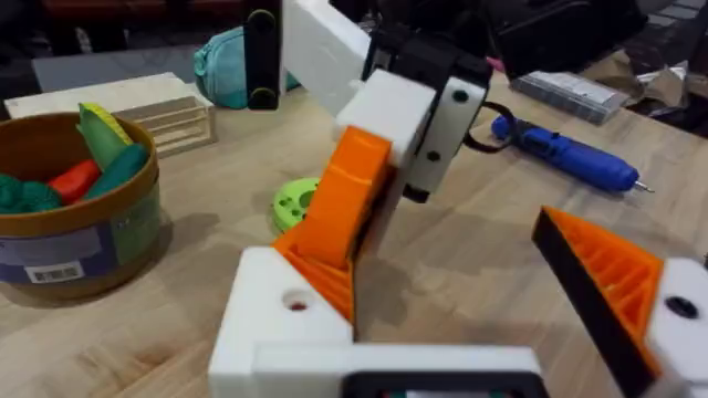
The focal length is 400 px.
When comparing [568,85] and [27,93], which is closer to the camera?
[568,85]

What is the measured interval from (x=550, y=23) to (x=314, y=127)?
1.244 feet

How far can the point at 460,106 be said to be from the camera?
202mm

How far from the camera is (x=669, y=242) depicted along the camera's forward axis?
483 millimetres

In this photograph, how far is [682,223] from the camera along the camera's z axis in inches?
20.40

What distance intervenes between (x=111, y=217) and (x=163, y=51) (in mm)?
1364

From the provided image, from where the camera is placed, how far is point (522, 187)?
53.6 centimetres

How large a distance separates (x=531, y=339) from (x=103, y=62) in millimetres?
1471

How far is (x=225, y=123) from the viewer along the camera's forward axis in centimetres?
56.0

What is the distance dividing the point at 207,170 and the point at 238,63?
0.634 ft

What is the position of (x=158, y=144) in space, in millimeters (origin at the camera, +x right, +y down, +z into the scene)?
(-227, -69, 475)

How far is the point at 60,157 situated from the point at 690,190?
788 mm

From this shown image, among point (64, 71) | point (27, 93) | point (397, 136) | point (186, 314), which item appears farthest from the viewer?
point (27, 93)

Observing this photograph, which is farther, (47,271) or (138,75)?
(138,75)

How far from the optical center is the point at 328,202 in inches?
5.27

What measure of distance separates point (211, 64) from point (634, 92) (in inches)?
55.86

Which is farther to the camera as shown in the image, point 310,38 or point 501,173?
point 501,173

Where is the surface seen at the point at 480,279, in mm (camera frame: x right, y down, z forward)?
(127, 75, 395)

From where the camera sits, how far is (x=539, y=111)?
74.6cm

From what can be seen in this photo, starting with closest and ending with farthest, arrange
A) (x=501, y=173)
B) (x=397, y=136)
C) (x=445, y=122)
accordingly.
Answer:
(x=397, y=136) → (x=445, y=122) → (x=501, y=173)

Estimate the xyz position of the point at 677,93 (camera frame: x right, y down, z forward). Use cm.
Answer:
(112.1, -37.6, 138.1)

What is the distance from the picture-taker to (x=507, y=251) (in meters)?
0.431

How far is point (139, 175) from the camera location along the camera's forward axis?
29.0 cm
